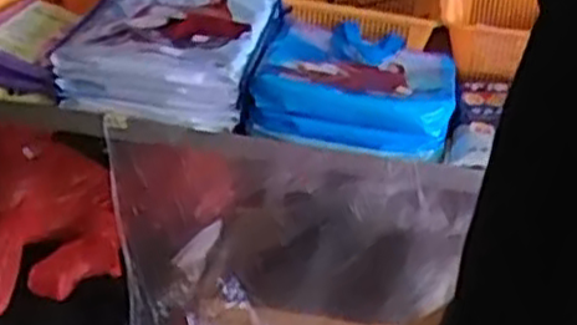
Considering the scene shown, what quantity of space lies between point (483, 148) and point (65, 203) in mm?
791

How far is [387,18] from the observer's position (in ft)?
4.833

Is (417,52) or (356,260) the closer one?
(356,260)

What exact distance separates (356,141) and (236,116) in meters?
0.176

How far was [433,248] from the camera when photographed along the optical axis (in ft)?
4.809

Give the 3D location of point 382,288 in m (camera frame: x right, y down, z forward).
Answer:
(0.147, 0.197, 1.349)

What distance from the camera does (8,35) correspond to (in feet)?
4.341

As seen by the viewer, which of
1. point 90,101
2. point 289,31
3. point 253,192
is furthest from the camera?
point 253,192

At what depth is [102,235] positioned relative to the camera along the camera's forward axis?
157.6 centimetres

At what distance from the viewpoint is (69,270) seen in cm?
152.9

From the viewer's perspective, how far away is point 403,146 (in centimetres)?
120.9

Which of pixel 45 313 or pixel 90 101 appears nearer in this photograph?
pixel 90 101

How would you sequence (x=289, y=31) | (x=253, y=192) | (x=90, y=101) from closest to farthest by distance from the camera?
(x=90, y=101), (x=289, y=31), (x=253, y=192)

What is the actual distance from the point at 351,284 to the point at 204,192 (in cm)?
36.7

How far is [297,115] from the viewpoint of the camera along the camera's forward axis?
3.960 feet

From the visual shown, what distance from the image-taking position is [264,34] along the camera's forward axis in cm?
134.2

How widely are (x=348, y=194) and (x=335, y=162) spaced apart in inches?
2.34

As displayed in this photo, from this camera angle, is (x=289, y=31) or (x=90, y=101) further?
(x=289, y=31)

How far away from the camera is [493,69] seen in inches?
55.48

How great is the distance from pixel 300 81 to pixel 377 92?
0.118m

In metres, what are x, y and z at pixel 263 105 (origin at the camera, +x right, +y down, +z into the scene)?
(-0.035, -0.079, 1.205)

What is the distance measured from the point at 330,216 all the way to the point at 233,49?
0.923 feet

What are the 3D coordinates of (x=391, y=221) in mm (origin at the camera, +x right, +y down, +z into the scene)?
(153, 87, 1284)
